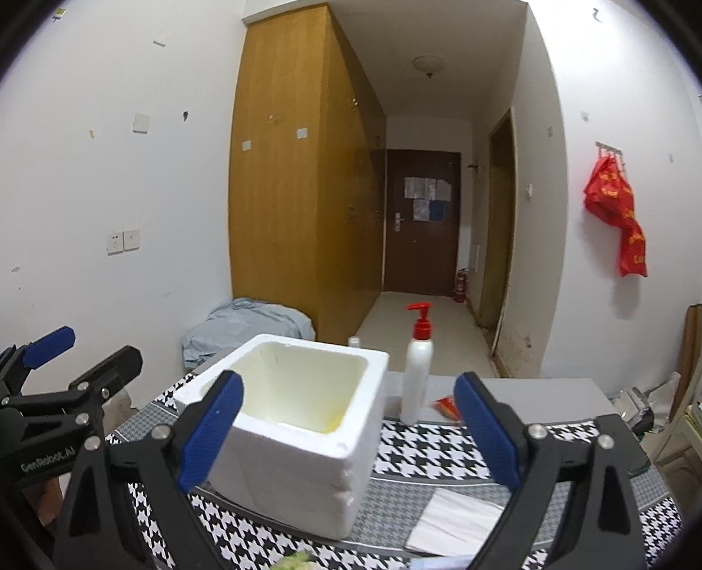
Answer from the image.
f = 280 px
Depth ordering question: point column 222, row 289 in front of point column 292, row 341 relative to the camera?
no
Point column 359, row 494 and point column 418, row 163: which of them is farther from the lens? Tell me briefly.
Farther: point column 418, row 163
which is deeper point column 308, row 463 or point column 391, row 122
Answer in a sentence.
Point column 391, row 122 is the more distant one.
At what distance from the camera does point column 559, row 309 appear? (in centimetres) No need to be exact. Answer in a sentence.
It's 108 cm away.
